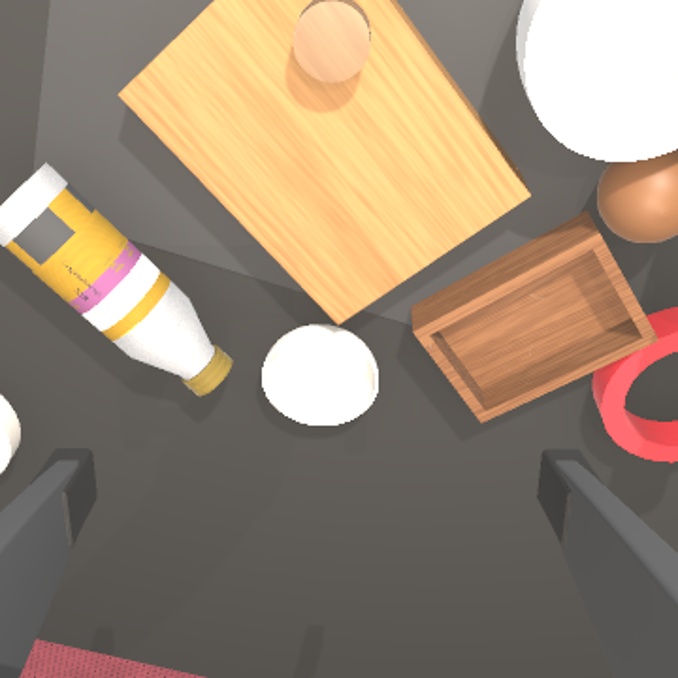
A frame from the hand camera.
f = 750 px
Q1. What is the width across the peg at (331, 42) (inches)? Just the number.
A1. 1.3

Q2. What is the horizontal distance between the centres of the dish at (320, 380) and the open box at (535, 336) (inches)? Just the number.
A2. 5.1

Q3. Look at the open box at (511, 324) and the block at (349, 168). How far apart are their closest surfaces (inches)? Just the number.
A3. 1.2

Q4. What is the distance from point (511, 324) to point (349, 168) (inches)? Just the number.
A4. 5.6

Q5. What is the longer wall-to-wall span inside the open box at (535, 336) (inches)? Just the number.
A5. 3.9

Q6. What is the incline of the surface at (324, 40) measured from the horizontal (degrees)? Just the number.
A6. 0

